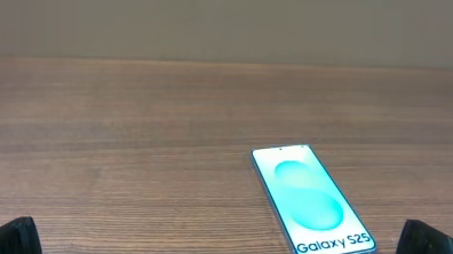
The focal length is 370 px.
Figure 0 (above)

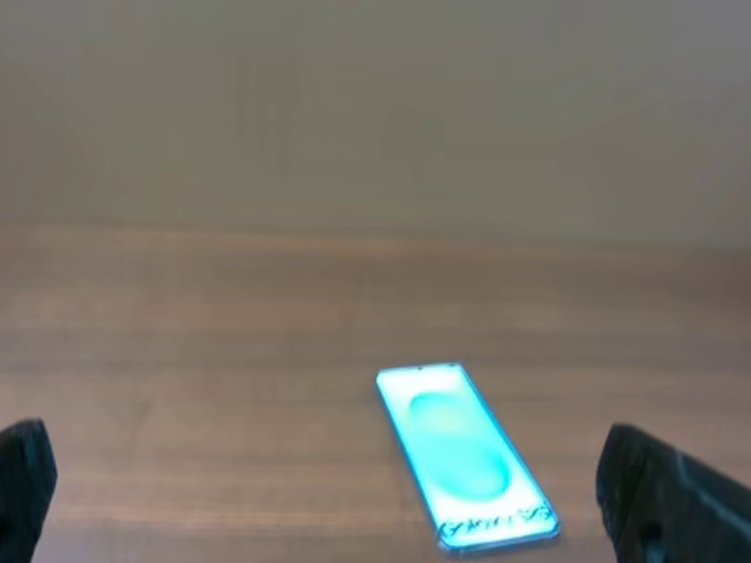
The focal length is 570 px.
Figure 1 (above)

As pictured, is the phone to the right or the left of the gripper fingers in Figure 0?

right

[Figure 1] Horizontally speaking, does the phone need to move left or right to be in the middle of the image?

left

